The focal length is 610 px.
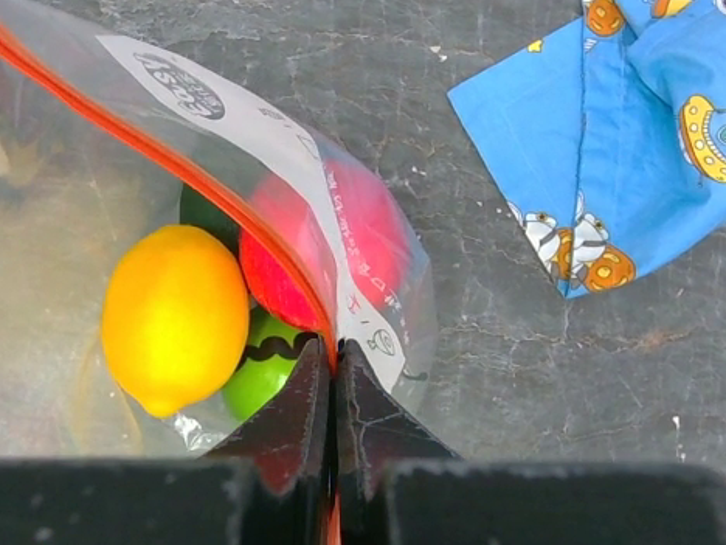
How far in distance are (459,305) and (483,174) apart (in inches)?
3.33

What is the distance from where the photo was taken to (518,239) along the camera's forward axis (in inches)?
15.50

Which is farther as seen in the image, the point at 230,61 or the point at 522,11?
the point at 522,11

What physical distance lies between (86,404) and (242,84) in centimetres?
21.5

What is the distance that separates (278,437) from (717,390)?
0.414 metres

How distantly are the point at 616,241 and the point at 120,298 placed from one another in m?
0.303

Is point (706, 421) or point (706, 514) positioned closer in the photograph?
point (706, 514)

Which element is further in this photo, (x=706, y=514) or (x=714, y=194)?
(x=714, y=194)

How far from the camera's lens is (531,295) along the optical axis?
0.394 metres

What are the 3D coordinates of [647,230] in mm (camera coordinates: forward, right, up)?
(388, 180, 26)

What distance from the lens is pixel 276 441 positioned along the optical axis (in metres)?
0.085

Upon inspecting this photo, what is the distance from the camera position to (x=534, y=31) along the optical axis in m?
0.398

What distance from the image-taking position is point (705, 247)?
1.354 feet

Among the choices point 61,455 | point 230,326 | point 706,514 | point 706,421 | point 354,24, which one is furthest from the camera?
point 706,421

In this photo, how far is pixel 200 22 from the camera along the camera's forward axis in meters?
0.367

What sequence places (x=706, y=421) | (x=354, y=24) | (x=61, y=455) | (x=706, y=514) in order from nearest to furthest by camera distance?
(x=706, y=514) < (x=61, y=455) < (x=354, y=24) < (x=706, y=421)

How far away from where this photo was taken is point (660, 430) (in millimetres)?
405

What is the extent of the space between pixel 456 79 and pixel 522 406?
21.3cm

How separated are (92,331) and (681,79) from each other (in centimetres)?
38.7

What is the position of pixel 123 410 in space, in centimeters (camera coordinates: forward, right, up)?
(35.5, -14.3, -8.2)

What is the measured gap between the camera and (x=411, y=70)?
0.386 metres

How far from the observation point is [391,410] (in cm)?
9.9

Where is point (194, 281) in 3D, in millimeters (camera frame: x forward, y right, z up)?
(273, -77, -4)
